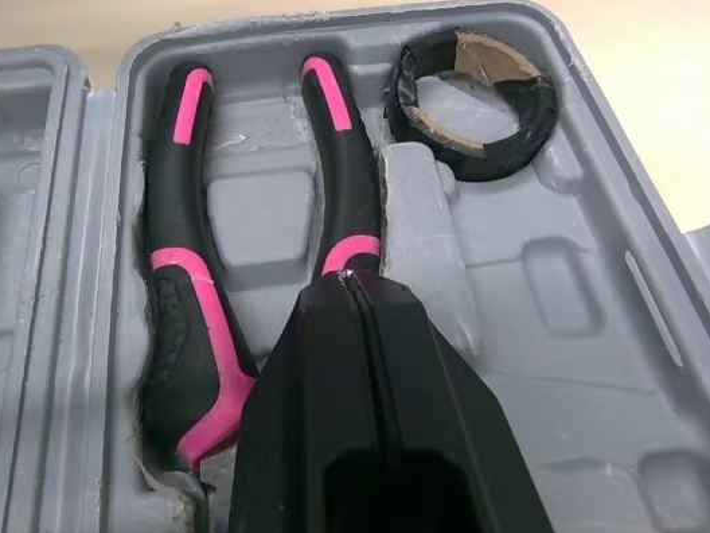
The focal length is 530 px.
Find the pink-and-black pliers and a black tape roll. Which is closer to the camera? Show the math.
Pink-and-black pliers: pixel (202, 370), depth ≈ 10.1 cm
Black tape roll: pixel (476, 55), depth ≈ 14.7 cm
Compare the depths: 10.1 < 14.7
Closer: pink-and-black pliers
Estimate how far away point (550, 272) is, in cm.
11.8
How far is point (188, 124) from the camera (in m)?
0.133
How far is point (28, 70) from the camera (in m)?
0.144
